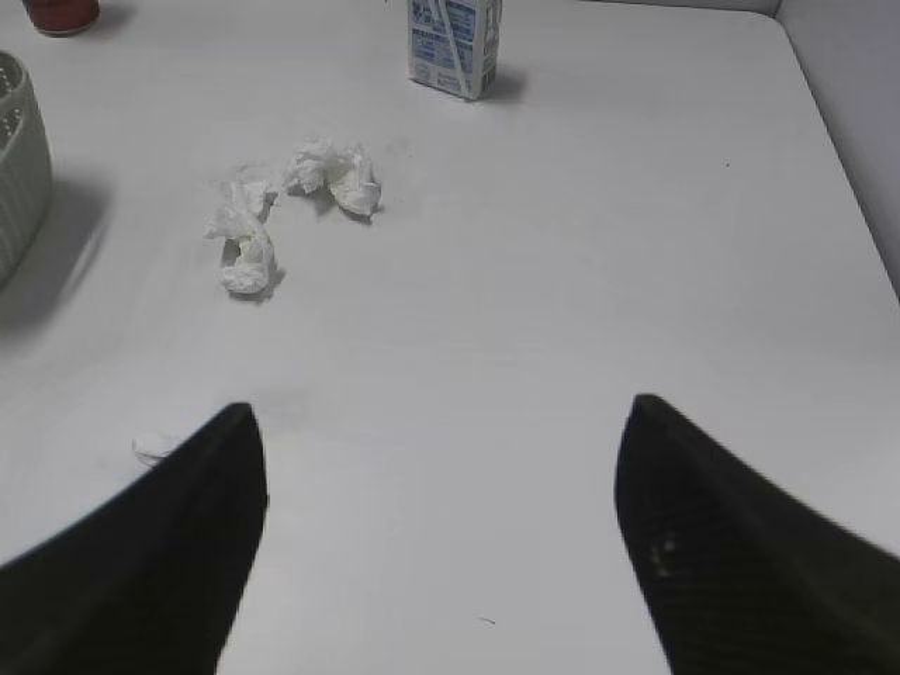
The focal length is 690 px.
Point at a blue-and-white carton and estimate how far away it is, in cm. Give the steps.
Location: (453, 44)
Endpoints: (408, 50), (497, 50)
Apparent size = 497 - 408 = 89 px
Physical size: about 6.9 cm
Distance = focal length * physical size / apparent size = 690 * 6.9 / 89 = 53.5 cm
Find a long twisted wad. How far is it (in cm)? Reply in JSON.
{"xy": [249, 217], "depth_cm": 46.0}
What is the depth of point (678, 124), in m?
0.532
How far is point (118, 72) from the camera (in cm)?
56.3
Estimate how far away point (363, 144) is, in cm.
51.2
